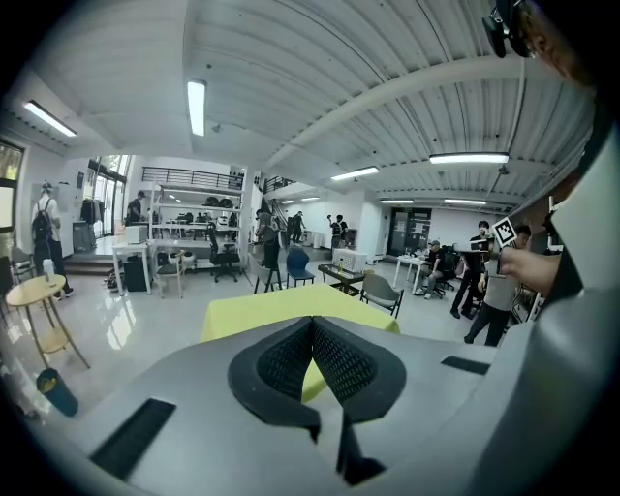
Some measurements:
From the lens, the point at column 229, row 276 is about 3.41 m away.
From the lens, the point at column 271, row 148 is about 3.46 m away.
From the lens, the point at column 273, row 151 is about 3.63 m away.
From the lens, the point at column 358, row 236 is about 6.14 m away.
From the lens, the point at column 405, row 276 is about 5.10 m away.
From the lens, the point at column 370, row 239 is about 6.67 m away.
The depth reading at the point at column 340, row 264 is 2.24 m.
